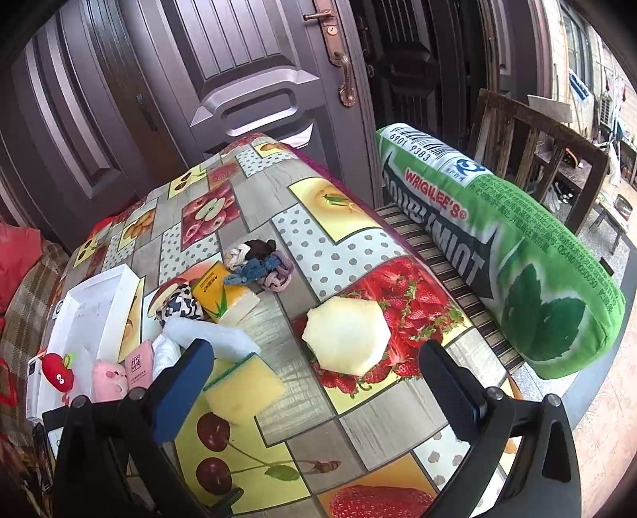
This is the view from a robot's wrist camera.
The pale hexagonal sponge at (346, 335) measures 6.9 centimetres across.
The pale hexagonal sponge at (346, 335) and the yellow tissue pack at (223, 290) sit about 14.0 centimetres from each other.
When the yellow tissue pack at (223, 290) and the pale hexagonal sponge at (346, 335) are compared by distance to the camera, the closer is the pale hexagonal sponge.
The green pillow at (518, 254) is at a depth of 25.4 centimetres.
